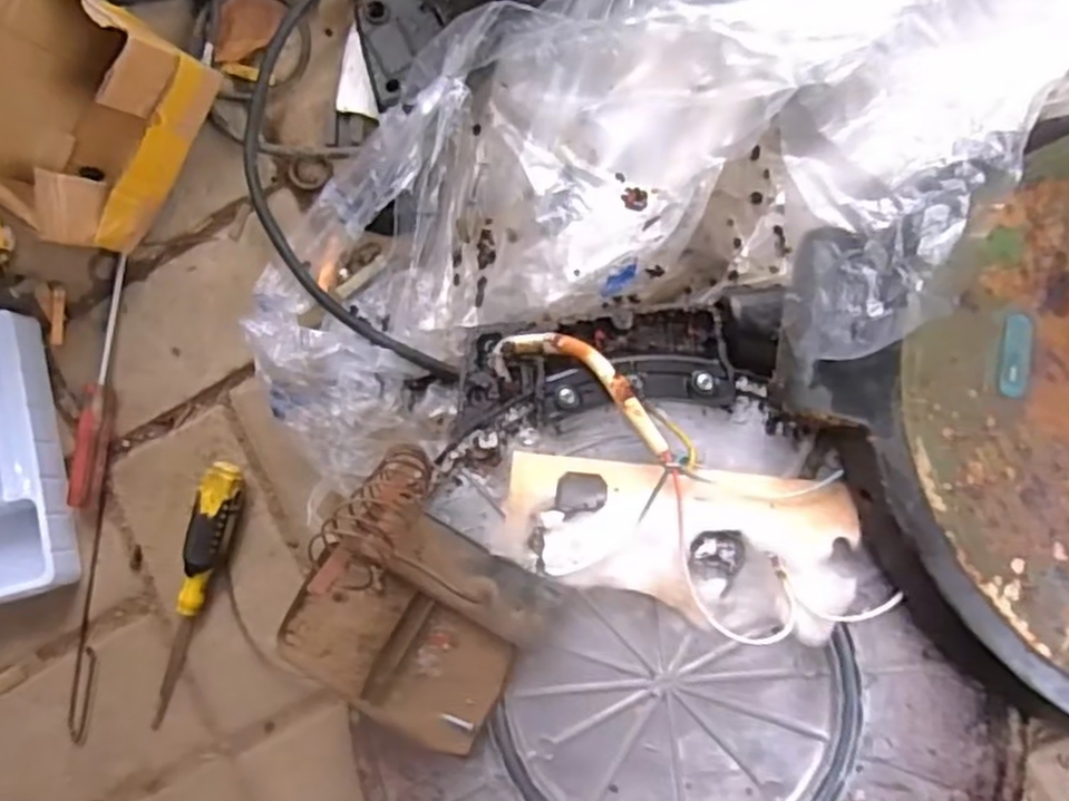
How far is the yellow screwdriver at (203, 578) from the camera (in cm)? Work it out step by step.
Edge pixels: (227, 461), (156, 730)
Real size across the view: about 17.0 cm
Size in pixels = sqrt((227 - 156)^2 + (730 - 461)^2) = 278 px
Focal length: about 800 px
Depth = focal length * real size / size in pixels = 800 * 17.0 / 278 = 48.9 cm
